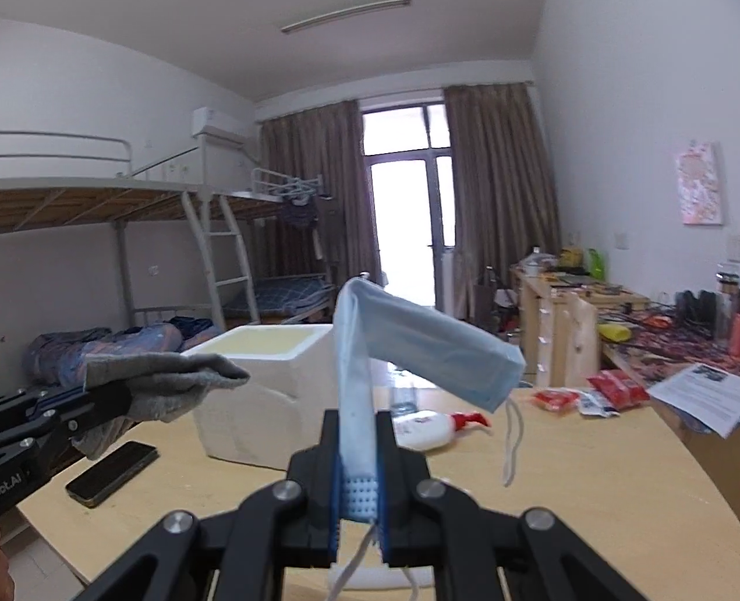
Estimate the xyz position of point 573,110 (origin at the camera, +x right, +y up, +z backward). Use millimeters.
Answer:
(1624, 1546, -2225)

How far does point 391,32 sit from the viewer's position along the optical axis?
2759mm

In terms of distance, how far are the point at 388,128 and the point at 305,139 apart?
0.98 m

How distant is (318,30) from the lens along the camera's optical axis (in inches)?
103.35

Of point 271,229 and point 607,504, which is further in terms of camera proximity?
point 271,229

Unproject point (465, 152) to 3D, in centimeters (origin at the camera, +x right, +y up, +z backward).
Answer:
(101.1, 157.1, -346.7)

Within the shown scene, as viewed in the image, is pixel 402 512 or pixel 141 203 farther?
pixel 141 203

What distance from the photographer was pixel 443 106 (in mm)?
3477

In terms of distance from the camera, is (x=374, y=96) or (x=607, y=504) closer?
(x=607, y=504)

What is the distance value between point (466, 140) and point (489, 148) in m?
0.26

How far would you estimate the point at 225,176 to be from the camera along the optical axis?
11.805 feet

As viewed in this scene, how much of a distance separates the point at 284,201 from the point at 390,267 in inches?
60.19

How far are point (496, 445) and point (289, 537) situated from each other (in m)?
0.45

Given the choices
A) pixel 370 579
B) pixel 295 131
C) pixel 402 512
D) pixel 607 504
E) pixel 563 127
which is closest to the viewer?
pixel 402 512

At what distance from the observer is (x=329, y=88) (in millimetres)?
3800

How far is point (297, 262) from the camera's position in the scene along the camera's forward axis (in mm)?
4164

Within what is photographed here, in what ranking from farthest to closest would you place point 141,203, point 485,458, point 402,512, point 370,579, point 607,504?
point 141,203 → point 485,458 → point 607,504 → point 370,579 → point 402,512

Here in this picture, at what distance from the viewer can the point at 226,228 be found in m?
3.64

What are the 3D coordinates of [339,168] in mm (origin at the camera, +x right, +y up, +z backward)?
(-340, 1508, -3876)

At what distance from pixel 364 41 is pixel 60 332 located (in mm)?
3654

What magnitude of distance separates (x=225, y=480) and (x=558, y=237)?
3.71m

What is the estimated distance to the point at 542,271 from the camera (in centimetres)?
253.9

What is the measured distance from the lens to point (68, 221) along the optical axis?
5.630ft
